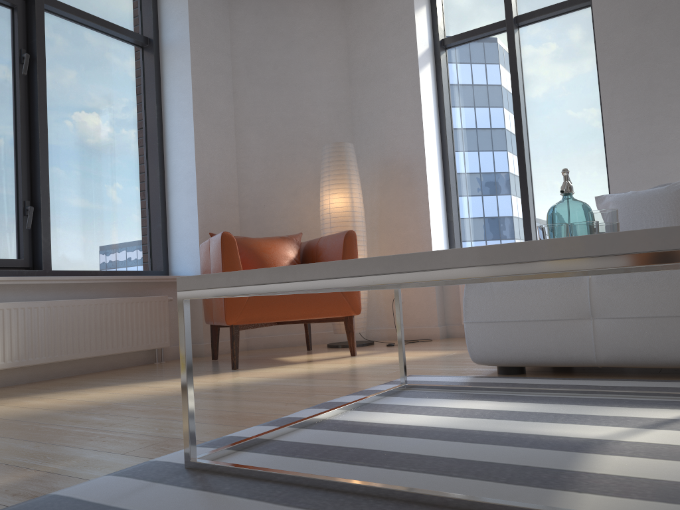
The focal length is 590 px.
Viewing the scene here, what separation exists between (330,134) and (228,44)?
111 cm

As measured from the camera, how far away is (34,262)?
3.74 m

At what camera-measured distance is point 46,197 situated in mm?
3755

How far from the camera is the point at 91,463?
57.9 inches

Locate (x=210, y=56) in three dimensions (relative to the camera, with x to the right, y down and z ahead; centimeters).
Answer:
(-102, -156, 464)

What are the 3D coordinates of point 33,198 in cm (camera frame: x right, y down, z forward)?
(-196, -36, 377)

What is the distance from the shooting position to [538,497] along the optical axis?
3.33ft

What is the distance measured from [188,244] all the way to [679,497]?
3879mm

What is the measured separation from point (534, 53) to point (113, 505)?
15.0ft

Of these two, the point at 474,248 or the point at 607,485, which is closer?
the point at 474,248

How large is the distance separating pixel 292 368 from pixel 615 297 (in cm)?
171

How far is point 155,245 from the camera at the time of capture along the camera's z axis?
4540 millimetres

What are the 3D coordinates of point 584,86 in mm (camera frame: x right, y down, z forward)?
(1845, -1273, 4452)

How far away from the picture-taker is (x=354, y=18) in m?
5.03

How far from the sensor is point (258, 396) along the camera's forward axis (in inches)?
93.1

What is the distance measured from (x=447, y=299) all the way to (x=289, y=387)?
2.39m

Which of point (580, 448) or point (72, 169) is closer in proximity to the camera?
point (580, 448)

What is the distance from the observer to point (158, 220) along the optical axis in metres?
4.53

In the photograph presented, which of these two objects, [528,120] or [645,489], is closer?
[645,489]

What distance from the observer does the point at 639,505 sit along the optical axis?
95 centimetres

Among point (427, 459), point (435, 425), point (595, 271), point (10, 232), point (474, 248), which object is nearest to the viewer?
point (474, 248)

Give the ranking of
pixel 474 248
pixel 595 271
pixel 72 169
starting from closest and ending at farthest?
pixel 474 248 → pixel 595 271 → pixel 72 169

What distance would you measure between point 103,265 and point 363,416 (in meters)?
3.02
